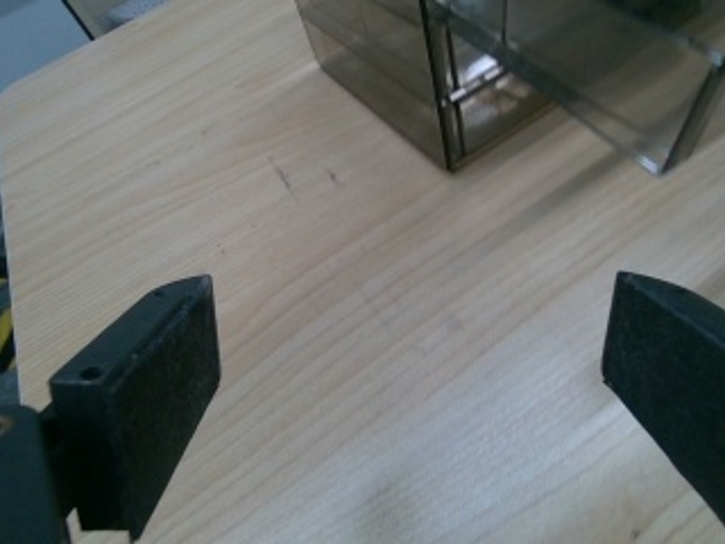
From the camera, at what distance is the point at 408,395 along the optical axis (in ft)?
0.551

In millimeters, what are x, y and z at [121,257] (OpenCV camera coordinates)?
(-119, -7, 242)

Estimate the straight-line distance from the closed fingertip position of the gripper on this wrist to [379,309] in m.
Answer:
0.077

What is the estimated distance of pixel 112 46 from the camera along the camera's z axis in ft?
1.281

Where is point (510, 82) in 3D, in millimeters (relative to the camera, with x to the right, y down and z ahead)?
(61, -78, 203)

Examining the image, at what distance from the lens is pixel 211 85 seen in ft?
1.039

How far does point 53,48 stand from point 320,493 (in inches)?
53.10

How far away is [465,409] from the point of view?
16.1cm

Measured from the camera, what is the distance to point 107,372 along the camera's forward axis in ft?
0.201

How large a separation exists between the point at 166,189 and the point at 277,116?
0.073 metres

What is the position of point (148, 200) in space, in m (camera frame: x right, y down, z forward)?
(-0.115, -0.038, 0.263)

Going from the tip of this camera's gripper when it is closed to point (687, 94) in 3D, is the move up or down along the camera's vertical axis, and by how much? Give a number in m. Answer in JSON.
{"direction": "up", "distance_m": 0.045}

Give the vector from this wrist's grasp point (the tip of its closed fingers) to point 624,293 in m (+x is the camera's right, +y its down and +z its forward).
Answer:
(0.038, -0.004, -0.025)

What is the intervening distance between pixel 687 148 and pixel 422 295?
3.96 inches

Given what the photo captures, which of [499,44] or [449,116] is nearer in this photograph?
[499,44]

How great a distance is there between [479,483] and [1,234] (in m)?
1.481

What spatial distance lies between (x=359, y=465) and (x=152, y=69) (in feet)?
1.045

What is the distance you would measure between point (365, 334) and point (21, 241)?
0.694 feet

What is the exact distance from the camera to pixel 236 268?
0.220m

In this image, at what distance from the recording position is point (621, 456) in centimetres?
14.2

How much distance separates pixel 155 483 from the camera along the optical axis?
72 millimetres

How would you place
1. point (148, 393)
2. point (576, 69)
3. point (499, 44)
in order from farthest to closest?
1. point (499, 44)
2. point (576, 69)
3. point (148, 393)

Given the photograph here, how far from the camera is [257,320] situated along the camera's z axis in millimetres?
201

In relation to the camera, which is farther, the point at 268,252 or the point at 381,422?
the point at 268,252

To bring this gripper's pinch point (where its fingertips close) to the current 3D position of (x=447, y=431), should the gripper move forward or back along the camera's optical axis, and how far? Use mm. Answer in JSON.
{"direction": "forward", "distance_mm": 44}

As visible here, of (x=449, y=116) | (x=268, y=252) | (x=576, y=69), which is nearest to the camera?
(x=576, y=69)
